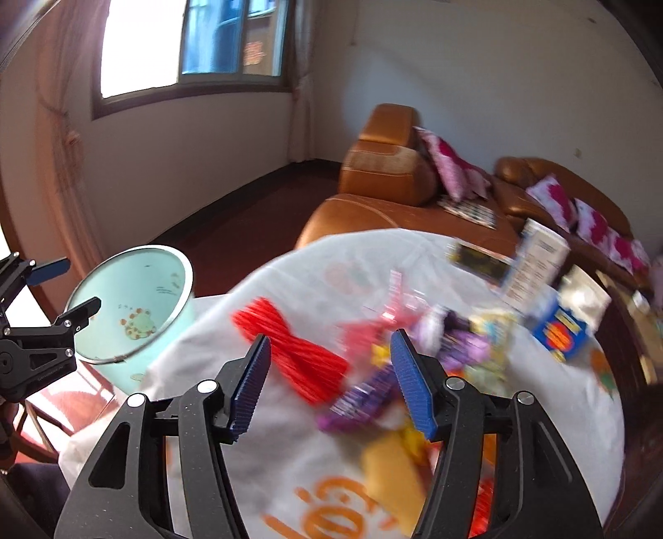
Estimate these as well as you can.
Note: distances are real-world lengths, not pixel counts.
From pixel 443,104, how far is pixel 192,261?

Close to 2.48 m.

What's the distance to pixel 202,354 from the camera position?

Somewhere near 0.20 m.

Could you check which is nearer to the camera, pixel 281,215 or pixel 192,261?

That's pixel 192,261.

Say the depth of pixel 443,104.

It's 1.88 m away.

Compare pixel 501,132 with pixel 117,269: which one is closer to the camera?

Pixel 117,269, it seems.

Between pixel 117,269 and pixel 501,132, how far is it?

They're about 2.86 m apart.

